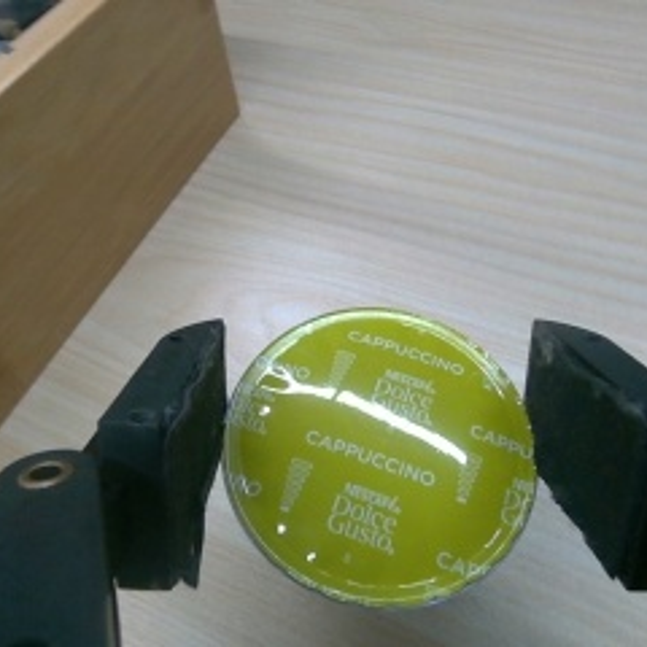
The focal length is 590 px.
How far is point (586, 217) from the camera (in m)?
0.201
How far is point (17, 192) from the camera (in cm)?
15.6
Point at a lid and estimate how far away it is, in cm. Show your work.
Location: (378, 470)
Edges: (225, 458), (532, 458)
Apparent size = 532 - 225 = 307 px
Actual size: about 4.5 cm
Distance from the camera = focal length * actual size / apparent size = 590 * 4.5 / 307 = 8.6 cm
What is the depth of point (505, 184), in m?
0.213
